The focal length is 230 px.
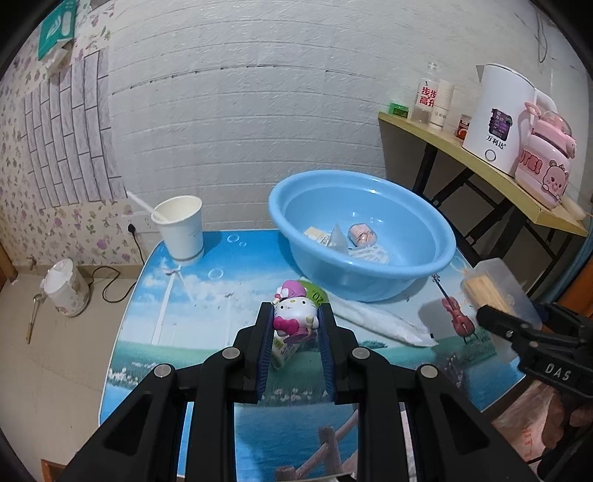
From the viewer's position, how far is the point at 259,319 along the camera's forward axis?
0.098m

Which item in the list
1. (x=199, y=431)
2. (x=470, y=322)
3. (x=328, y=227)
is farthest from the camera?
(x=328, y=227)

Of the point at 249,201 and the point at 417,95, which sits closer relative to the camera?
the point at 417,95

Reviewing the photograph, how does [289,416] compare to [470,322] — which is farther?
[470,322]

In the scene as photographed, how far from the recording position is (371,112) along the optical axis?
598mm

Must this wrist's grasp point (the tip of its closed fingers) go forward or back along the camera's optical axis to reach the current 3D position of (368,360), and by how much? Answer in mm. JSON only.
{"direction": "back", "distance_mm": 62}

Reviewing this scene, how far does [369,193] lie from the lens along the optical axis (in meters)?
0.380

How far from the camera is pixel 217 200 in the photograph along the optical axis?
29.41 inches

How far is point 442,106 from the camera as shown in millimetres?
504

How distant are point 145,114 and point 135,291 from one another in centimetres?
58.5

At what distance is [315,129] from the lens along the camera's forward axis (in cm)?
62.9

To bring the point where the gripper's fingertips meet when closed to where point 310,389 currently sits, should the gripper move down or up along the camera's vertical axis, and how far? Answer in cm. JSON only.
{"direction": "down", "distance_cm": 9.8}

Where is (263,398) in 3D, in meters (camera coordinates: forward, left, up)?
(0.181, 0.031, -0.138)

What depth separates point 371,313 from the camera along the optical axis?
0.807 ft

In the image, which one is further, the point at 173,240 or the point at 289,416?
the point at 173,240

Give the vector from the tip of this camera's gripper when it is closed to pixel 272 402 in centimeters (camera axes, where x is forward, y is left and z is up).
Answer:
(4.8, 2.2, -10.6)

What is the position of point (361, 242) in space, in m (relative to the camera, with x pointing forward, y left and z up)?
(0.352, -0.103, 0.014)

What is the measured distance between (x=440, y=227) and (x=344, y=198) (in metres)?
0.172

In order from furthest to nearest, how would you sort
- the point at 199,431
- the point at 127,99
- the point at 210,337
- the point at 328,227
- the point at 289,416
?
1. the point at 127,99
2. the point at 328,227
3. the point at 210,337
4. the point at 289,416
5. the point at 199,431

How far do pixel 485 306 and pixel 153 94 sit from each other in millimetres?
838

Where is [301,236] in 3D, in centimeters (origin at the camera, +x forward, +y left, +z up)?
(21.7, -0.5, 1.4)

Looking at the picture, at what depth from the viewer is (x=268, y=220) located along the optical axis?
830 millimetres

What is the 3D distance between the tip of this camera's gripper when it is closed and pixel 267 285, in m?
0.166

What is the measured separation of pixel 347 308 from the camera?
0.250m

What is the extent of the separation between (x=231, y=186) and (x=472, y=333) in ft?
2.468

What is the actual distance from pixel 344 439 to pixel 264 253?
26.9 cm

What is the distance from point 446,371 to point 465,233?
459mm
